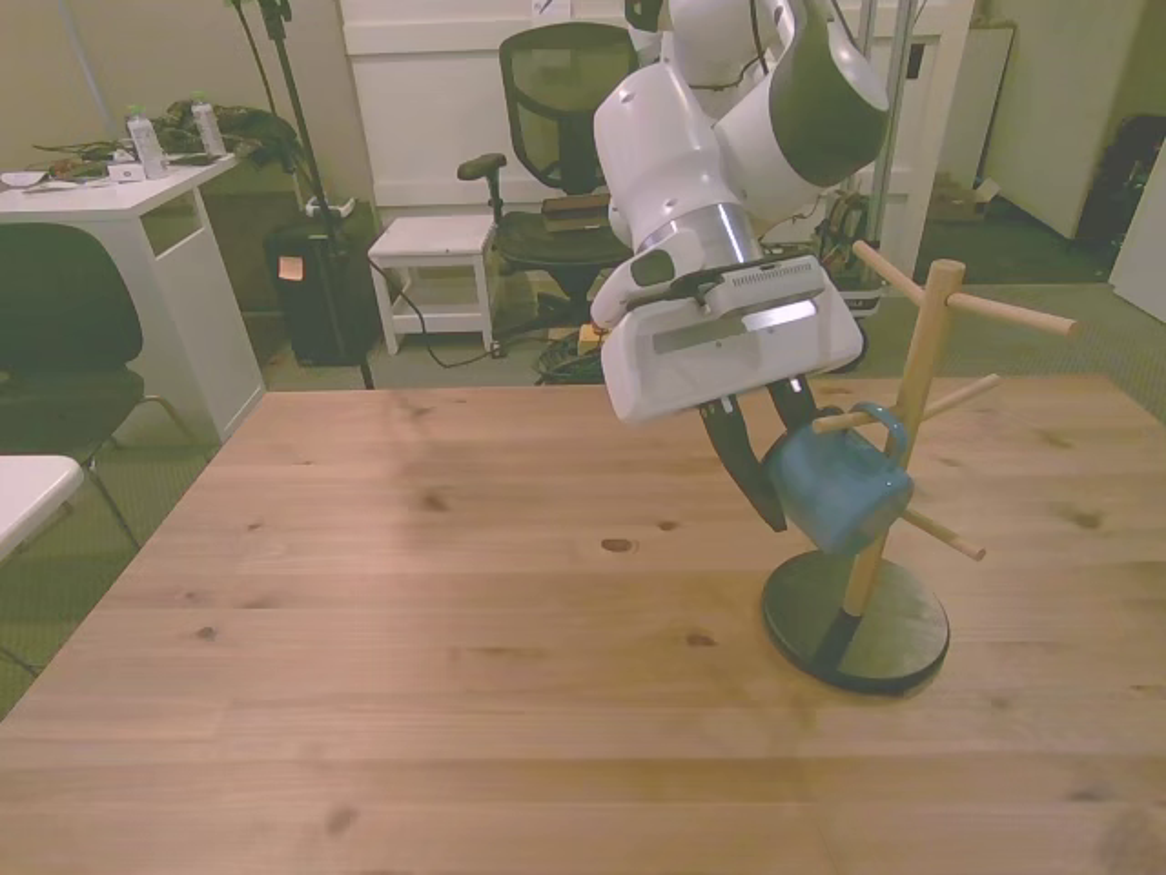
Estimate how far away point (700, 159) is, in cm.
51.0
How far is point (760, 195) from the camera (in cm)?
55.3
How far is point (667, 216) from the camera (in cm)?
50.3
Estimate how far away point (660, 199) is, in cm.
50.9
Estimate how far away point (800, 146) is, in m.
0.511
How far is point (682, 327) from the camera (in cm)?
50.2
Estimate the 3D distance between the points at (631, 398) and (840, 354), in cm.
17.7
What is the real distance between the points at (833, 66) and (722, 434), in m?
0.263
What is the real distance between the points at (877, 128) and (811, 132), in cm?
5.0
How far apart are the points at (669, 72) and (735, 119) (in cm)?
6.1
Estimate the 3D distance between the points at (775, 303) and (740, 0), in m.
0.293
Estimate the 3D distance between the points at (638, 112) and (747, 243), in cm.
12.4
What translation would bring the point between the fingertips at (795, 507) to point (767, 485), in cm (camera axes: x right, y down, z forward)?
-2.3, -1.6, -1.4
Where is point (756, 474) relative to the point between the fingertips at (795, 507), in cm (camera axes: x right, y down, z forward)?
-3.0, -2.4, -1.4
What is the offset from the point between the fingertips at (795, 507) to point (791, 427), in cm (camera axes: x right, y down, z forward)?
0.1, -5.7, 1.1
